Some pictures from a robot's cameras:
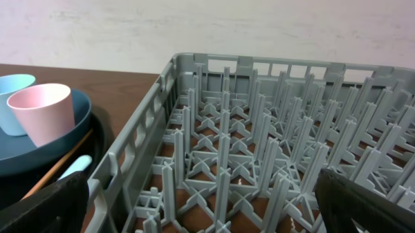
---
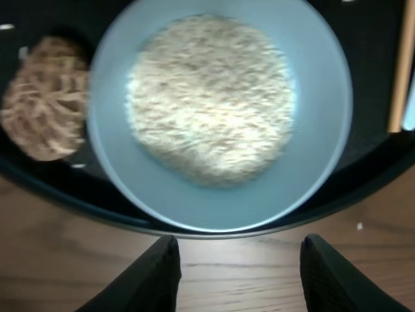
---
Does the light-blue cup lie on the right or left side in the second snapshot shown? right
